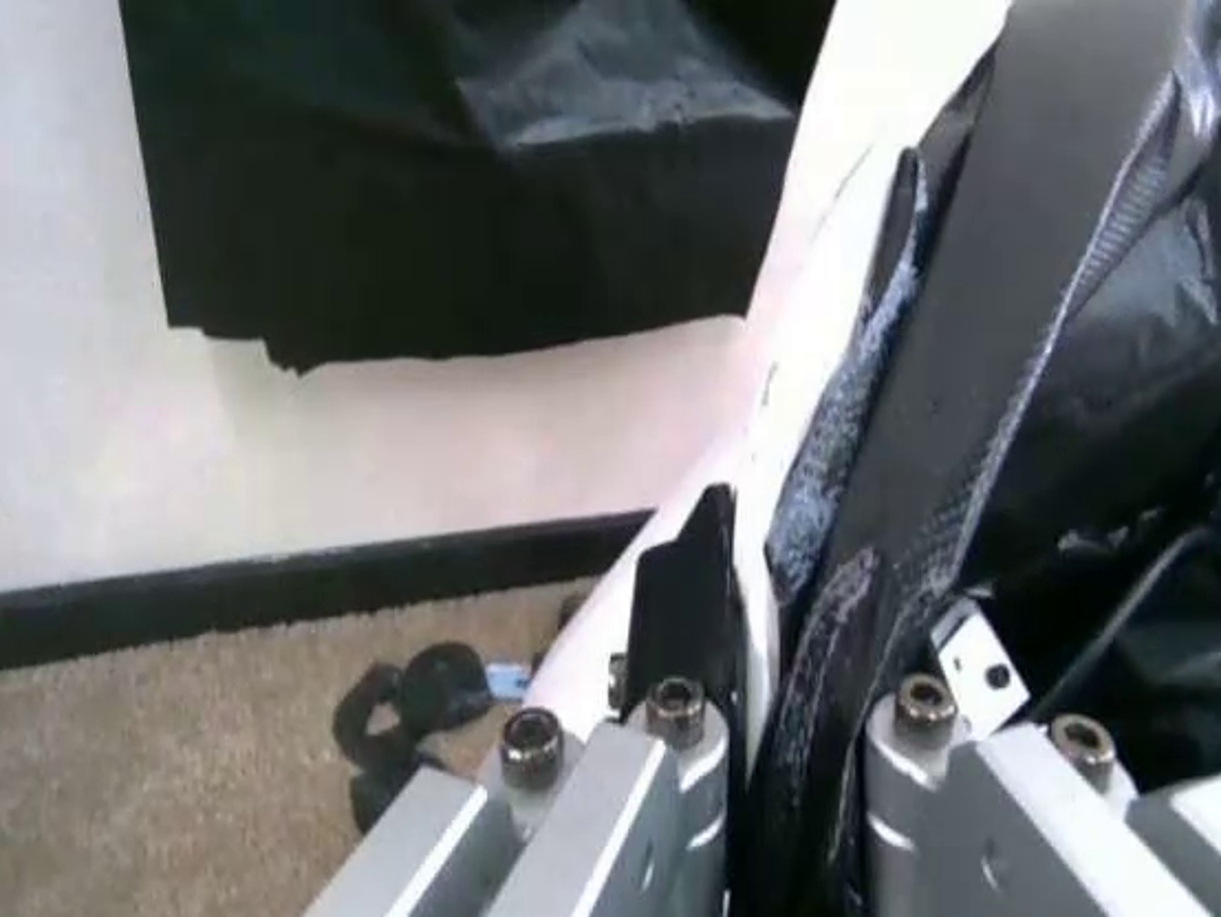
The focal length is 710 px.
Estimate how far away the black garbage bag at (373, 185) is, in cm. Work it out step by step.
Actual span ≈ 32.8 cm
Edges: (150, 185), (781, 185)
Span in the image = 781 - 150 = 631 px
Distance = focal length * actual span / span in the image = 710 * 32.8 / 631 = 36.9 cm
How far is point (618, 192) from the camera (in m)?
0.39
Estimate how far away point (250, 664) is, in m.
0.51
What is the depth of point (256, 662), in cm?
51.5
